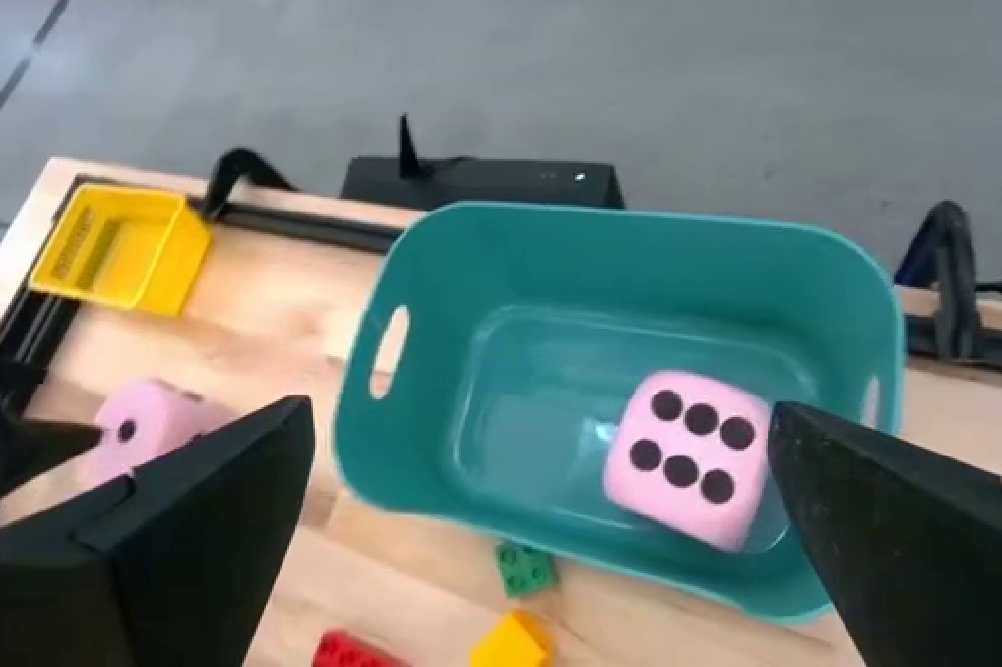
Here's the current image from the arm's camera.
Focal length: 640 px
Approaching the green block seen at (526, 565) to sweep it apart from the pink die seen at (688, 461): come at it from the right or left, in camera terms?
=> right
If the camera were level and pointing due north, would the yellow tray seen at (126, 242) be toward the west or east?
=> west
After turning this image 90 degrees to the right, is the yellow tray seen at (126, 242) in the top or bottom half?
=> top
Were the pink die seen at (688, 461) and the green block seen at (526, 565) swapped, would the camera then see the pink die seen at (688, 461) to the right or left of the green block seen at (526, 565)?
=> left
